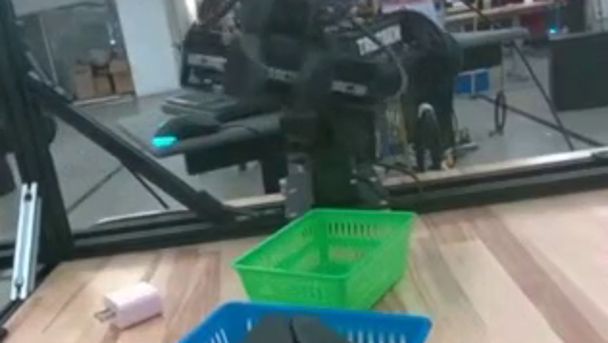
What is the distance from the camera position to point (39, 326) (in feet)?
1.935

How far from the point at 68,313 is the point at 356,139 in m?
0.376

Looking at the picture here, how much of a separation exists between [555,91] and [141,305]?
3832 mm

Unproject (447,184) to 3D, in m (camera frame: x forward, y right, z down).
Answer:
(0.826, 0.179, 0.018)

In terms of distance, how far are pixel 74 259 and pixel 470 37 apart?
91.4cm

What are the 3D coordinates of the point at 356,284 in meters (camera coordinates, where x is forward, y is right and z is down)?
(0.509, 0.042, 0.092)

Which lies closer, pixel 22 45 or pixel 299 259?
pixel 299 259

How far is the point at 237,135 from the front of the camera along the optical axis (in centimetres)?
112.1

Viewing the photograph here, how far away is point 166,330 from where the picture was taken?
0.549 metres

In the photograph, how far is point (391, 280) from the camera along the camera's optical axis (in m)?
0.576

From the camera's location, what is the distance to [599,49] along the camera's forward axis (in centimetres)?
393.7

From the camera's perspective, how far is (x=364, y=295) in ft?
1.736

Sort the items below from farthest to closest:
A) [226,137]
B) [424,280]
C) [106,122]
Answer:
[226,137] → [106,122] → [424,280]

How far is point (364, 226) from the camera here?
2.019 feet

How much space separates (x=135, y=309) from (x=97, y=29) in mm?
3663

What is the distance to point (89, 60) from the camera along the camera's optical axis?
391.1cm

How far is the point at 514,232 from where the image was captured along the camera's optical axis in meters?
0.672

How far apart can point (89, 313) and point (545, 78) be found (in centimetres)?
382.4

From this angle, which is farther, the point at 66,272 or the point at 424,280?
the point at 66,272

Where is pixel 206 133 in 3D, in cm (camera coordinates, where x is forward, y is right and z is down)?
(114.7, -18.1, -6.8)

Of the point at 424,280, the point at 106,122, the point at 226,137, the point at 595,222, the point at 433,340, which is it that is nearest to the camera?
the point at 433,340

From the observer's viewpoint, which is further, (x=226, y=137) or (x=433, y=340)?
(x=226, y=137)

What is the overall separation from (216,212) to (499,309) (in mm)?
384
